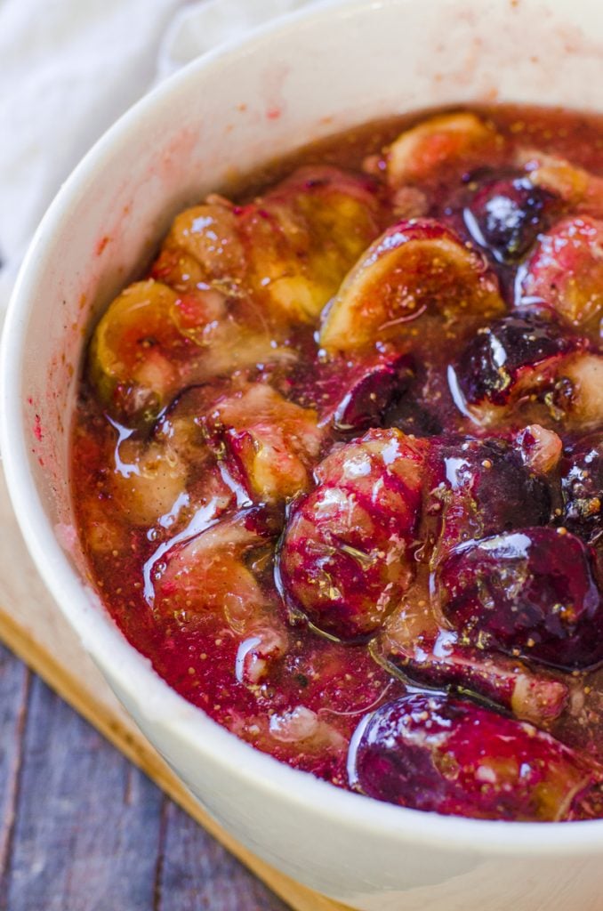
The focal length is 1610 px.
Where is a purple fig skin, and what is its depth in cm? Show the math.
Pixel: (353, 535)
Opposite edges: (321, 630), (391, 431)
Span in the image = √((391 - 321)² + (630 - 431)²) = 211 px
Physical span ≈ 3.5 cm
Distance from the camera = focal length × physical span / span in the image = 1610 × 3.5 / 211 = 26.7 cm
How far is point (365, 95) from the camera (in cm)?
34.2
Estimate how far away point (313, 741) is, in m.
0.259
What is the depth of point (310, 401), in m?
0.295
